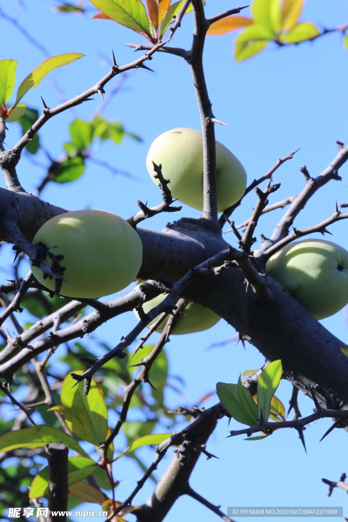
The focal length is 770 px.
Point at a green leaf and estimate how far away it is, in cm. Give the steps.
Location: (84, 411)
Endpoints: (68, 375), (100, 444)
Size in pixels = √((100 − 68)² + (444 − 375)²) = 76 px
Physical size ≈ 7.1 cm
Depth = focal length × physical size / size in pixels = 770 × 7.1 / 76 = 71.9 cm
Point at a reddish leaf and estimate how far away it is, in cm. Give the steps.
Location: (229, 24)
Endpoints: (207, 30), (251, 20)
Size in pixels = √((251 − 207)² + (30 − 20)²) = 45 px
Physical size ≈ 4.4 cm
Depth = focal length × physical size / size in pixels = 770 × 4.4 / 45 = 75.3 cm
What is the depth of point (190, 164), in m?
0.681
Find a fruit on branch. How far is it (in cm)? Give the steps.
Location: (90, 253)
Endpoints: (33, 241), (140, 262)
Size in pixels = √((140 − 33)² + (262 − 241)²) = 109 px
Physical size ≈ 7.6 cm
Depth = focal length × physical size / size in pixels = 770 × 7.6 / 109 = 53.7 cm
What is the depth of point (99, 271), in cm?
53.2
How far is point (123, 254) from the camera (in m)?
0.540
